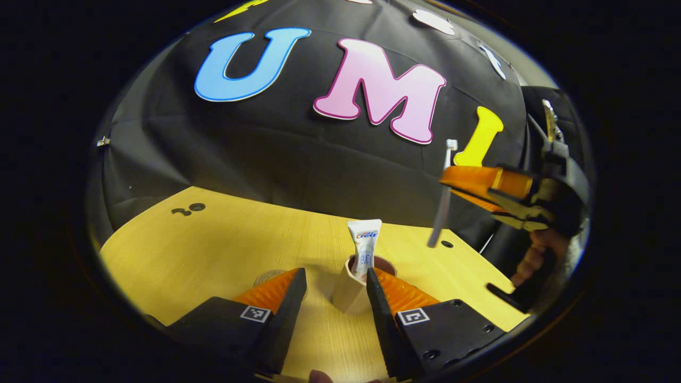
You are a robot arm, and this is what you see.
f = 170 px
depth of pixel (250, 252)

29.4cm

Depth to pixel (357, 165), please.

46.9cm

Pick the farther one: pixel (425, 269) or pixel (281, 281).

pixel (425, 269)

